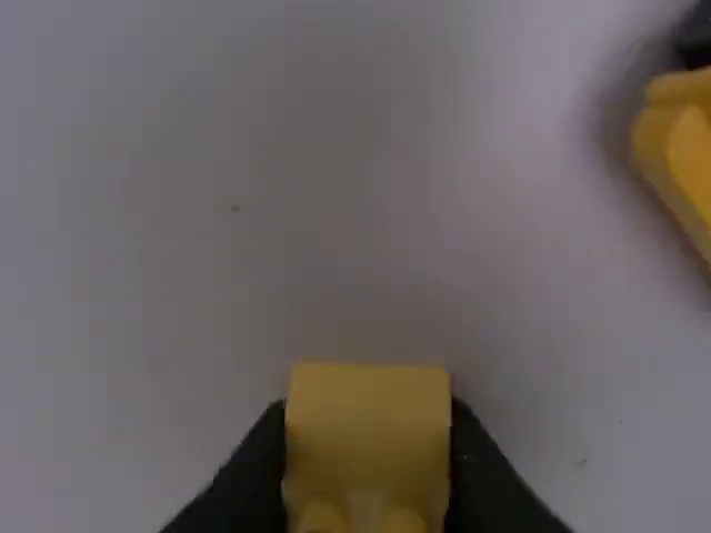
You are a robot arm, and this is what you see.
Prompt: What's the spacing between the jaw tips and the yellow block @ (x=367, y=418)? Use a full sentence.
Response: The straight-line distance between the gripper tips and the yellow block @ (x=367, y=418) is 19 mm.

